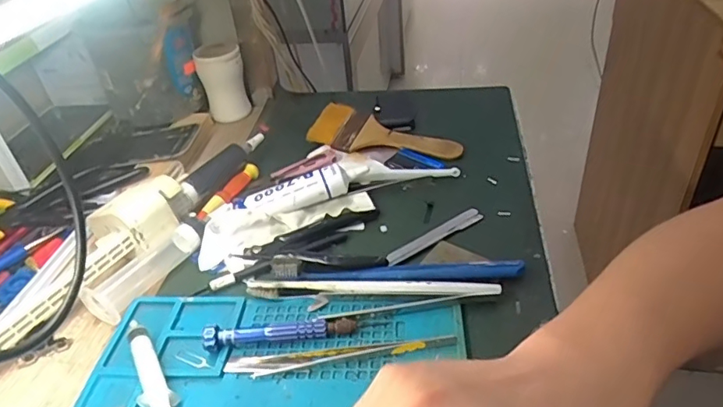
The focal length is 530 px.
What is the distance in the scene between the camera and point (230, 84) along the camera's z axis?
24.43 inches

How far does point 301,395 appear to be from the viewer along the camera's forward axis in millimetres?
329

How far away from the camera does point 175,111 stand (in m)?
0.622

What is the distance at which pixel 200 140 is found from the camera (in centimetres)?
57.6

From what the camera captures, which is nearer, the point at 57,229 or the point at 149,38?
the point at 57,229

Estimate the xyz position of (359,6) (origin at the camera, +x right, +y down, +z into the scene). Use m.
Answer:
(-0.004, -0.620, 1.654)

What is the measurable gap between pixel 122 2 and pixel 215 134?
16.9 centimetres

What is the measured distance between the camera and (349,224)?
1.497ft

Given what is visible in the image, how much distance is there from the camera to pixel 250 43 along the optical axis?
619 mm

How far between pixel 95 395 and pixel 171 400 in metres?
0.054

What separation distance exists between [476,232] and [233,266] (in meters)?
0.201

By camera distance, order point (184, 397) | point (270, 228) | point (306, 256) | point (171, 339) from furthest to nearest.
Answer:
point (270, 228), point (306, 256), point (171, 339), point (184, 397)

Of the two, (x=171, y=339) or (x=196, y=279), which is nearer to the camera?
(x=171, y=339)

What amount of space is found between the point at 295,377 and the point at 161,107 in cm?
40.0

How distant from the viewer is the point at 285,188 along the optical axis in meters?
0.475

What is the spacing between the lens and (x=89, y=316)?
407 mm

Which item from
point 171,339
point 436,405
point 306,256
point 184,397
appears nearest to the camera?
point 436,405

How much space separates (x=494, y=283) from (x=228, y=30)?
0.466 m

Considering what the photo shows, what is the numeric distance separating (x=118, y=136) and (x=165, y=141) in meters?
0.058

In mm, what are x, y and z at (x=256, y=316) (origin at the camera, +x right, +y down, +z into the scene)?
(-77, 83, 387)

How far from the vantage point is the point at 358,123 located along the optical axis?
0.579 m

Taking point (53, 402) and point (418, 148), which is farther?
point (418, 148)

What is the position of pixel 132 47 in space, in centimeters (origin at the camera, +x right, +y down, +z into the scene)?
(-24.7, -16.8, 57.1)
